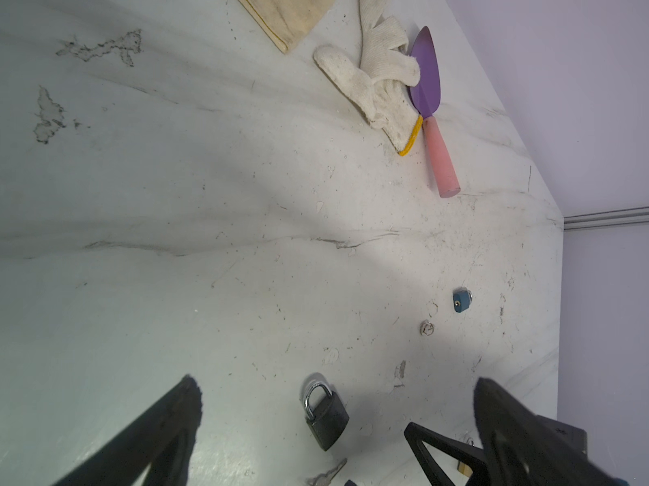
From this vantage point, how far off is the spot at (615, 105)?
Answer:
19.0 inches
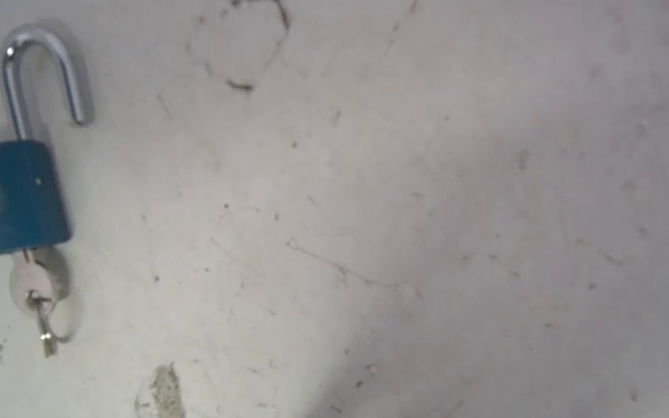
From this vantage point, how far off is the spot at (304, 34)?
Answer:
3.9 inches
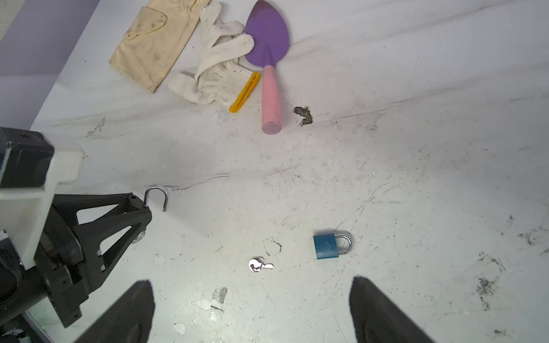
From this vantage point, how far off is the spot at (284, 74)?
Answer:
14.0 inches
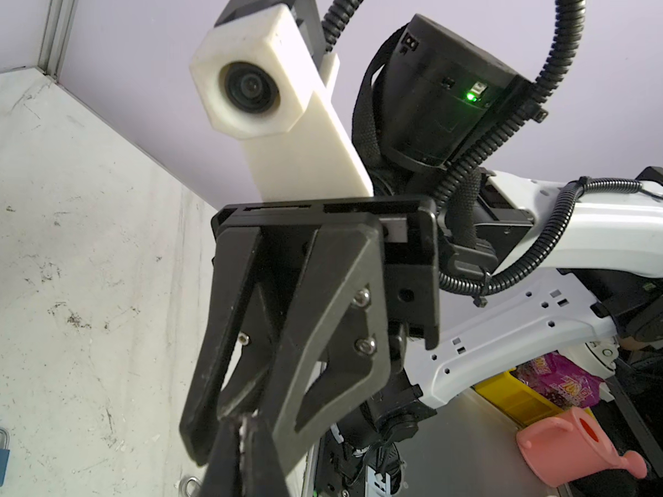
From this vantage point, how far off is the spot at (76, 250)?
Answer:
17.0 inches
